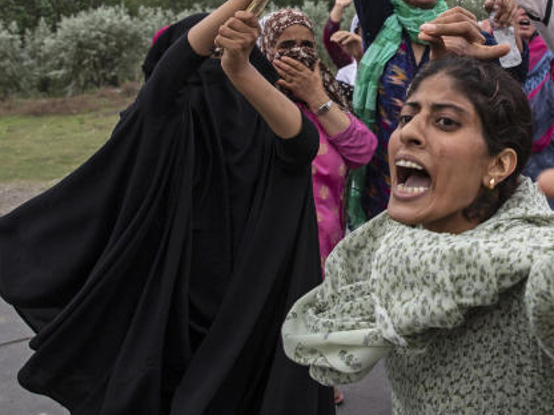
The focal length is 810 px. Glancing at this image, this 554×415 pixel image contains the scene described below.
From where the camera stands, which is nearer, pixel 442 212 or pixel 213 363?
pixel 442 212

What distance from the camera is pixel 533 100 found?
364 cm

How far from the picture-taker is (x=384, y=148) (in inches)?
146

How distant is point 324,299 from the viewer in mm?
1894

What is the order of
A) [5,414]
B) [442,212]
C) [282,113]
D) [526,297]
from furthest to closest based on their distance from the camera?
[5,414] → [282,113] → [442,212] → [526,297]

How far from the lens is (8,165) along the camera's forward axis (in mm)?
14839

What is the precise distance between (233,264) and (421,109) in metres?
1.06

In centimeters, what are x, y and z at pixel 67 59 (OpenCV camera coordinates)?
(-723, -523, 2911)

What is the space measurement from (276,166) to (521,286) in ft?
3.86

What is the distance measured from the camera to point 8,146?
1754 centimetres

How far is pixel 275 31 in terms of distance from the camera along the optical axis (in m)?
3.27

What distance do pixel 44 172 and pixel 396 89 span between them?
11059 mm

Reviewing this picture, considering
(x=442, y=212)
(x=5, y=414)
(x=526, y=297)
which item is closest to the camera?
(x=526, y=297)

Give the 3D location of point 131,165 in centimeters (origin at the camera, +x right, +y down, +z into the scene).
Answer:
(-45, -14, 262)

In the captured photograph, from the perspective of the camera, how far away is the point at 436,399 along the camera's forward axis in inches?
65.6

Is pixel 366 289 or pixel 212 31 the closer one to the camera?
pixel 366 289

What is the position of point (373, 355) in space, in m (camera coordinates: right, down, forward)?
(0.20, 0.30, 1.68)

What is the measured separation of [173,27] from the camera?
8.77 ft

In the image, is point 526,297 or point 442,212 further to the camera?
point 442,212

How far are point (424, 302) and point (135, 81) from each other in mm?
29565

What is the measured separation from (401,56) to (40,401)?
282 cm

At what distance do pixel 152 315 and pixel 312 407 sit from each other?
0.55 m

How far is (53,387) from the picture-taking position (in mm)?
2631
